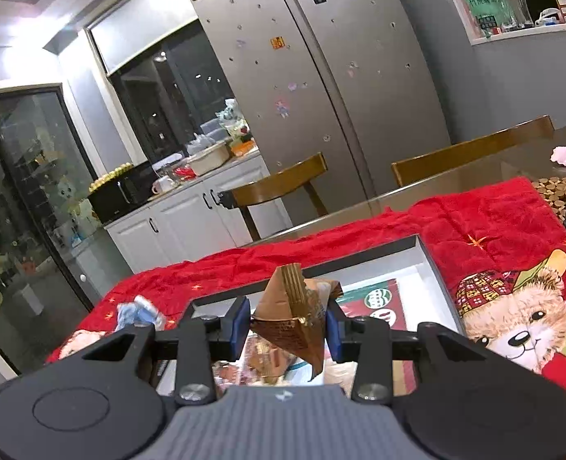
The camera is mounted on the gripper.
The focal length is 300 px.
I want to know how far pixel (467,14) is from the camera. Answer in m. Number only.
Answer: 0.76
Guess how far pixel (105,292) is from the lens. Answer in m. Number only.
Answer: 1.98
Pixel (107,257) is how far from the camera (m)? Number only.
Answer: 2.13
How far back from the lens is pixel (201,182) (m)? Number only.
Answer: 1.84
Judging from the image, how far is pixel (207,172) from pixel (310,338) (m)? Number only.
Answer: 1.89
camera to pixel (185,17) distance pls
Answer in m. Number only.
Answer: 1.76
